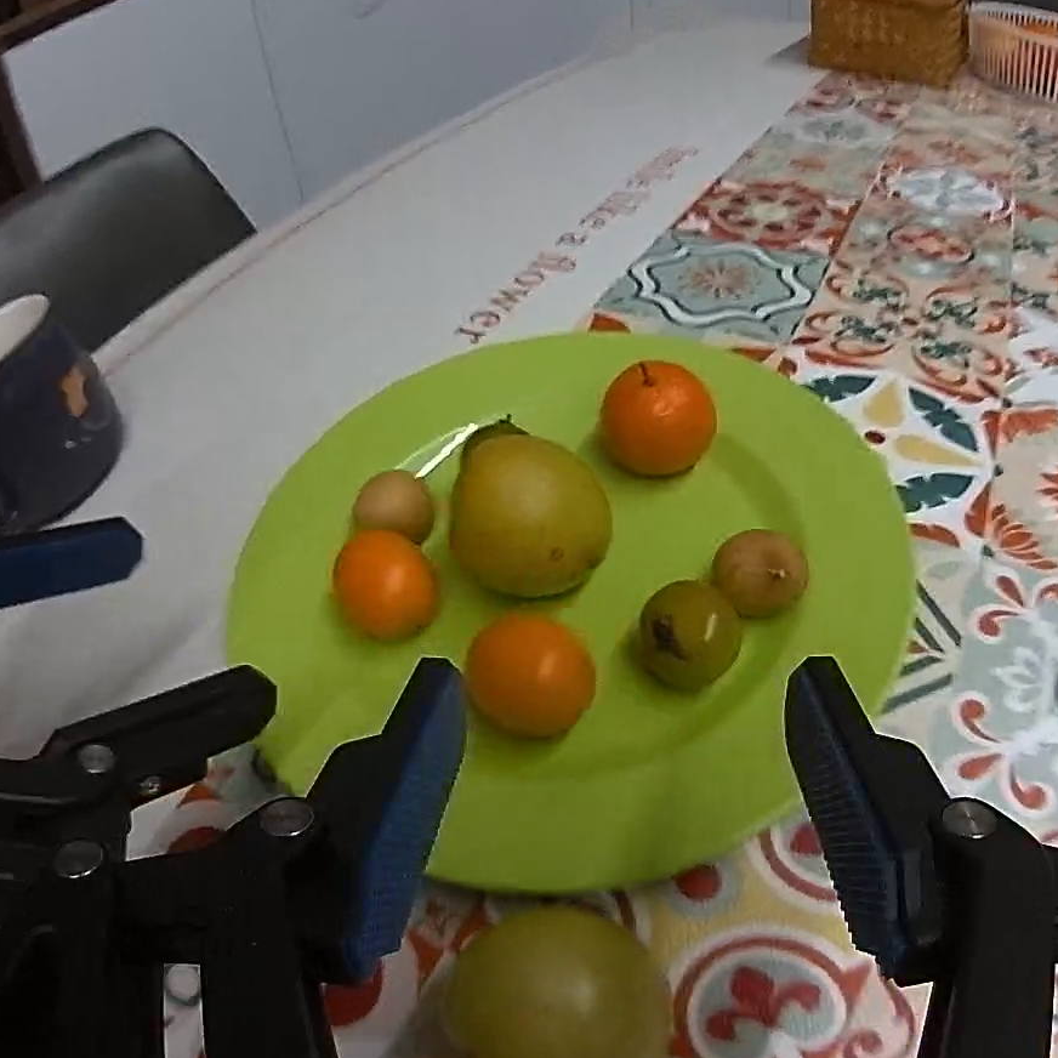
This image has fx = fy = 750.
- If something were placed exactly halfway between the dark blue mug near 32,422 and the small orange near 659,411, would it appear to the left of the dark blue mug near 32,422?
- no
- To drag the dark blue mug near 32,422 toward the middle of the image, which side of it do you hold, right or left?
- right
